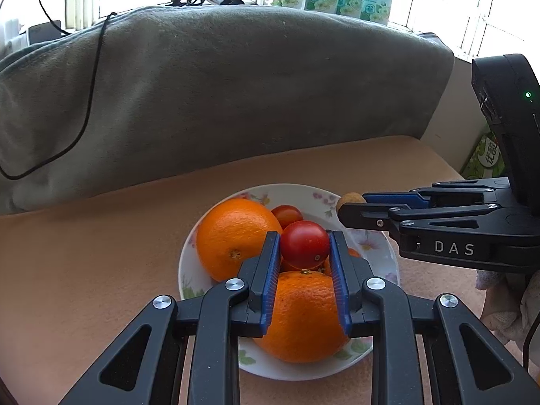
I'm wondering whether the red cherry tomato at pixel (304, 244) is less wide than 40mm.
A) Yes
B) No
A
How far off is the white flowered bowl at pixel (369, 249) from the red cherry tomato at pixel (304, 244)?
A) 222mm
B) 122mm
B
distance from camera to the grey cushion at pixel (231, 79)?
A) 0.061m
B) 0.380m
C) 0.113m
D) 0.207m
D
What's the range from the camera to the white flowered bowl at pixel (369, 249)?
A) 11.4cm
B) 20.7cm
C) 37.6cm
B
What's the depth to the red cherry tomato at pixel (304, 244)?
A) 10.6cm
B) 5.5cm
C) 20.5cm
A
